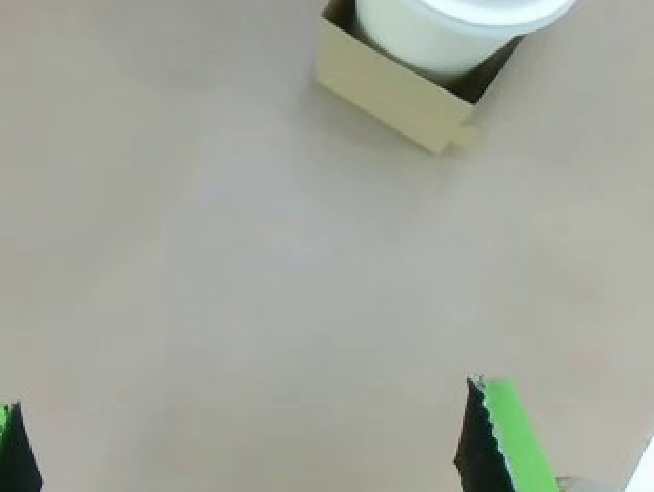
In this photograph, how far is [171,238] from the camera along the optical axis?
16.26 inches

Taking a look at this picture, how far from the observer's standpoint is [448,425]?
414 millimetres

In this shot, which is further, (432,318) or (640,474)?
(640,474)

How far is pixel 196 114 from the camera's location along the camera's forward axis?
421 millimetres

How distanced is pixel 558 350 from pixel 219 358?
191 millimetres

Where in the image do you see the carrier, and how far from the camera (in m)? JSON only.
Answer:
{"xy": [392, 78], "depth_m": 0.356}

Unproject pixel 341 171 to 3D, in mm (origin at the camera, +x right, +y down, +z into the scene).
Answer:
(9, -41, 423)

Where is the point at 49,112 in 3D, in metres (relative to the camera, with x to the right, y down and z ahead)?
(-0.160, -0.077, 0.415)

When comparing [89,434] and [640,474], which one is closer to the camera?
[89,434]

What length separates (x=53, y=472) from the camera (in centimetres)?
39.6

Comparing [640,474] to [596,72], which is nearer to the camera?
[596,72]

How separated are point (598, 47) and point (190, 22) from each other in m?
0.25

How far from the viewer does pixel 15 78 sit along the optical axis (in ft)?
1.36

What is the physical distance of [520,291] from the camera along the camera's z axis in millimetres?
424

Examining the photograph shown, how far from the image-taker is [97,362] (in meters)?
0.40

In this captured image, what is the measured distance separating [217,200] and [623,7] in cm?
28.3

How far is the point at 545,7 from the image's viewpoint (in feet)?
0.85

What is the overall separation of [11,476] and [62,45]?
0.35m
